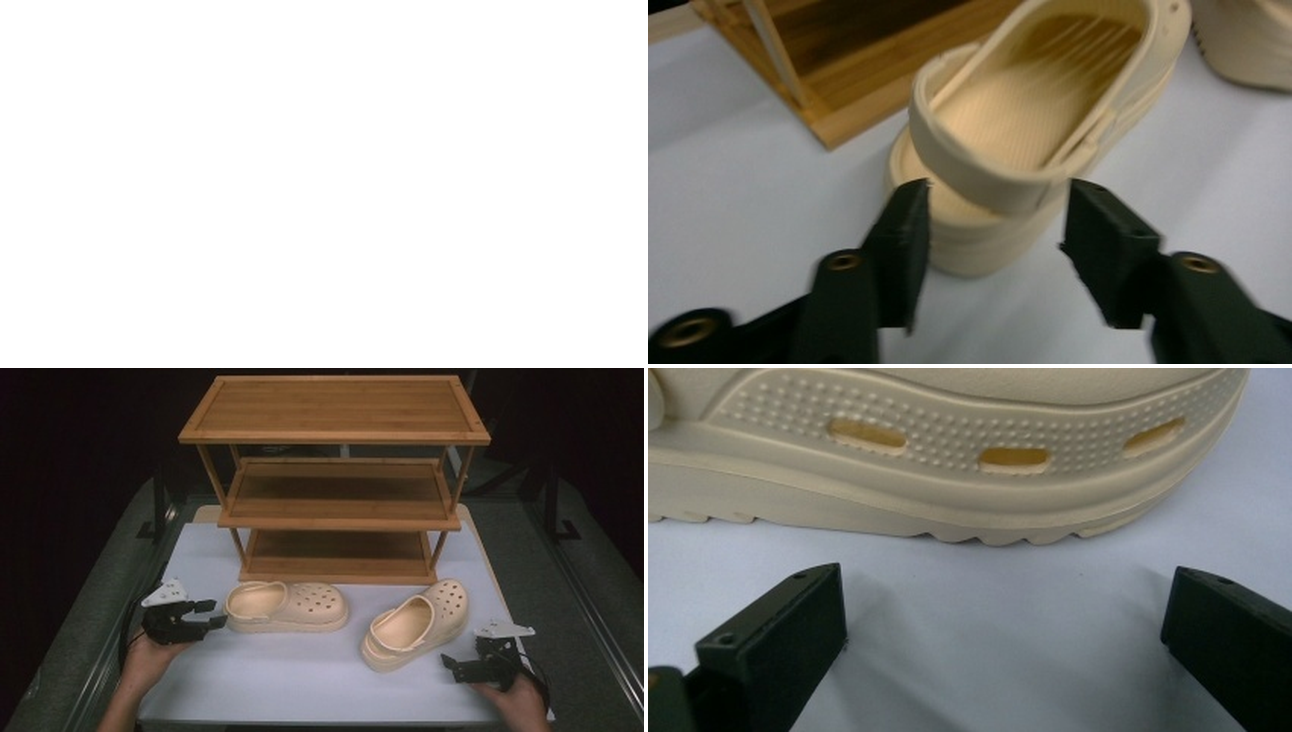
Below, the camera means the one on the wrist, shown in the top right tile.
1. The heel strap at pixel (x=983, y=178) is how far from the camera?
Around 4.9in.
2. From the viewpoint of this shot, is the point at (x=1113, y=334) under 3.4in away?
No.
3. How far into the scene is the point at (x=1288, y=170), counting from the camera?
Around 8.9in.
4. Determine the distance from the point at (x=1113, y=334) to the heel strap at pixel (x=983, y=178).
Around 4.3in.
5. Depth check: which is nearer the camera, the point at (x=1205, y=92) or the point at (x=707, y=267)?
The point at (x=707, y=267).
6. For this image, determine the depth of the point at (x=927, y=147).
Around 5.1in.
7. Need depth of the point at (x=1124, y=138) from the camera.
Around 9.3in.
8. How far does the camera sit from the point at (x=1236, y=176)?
Around 8.7in.
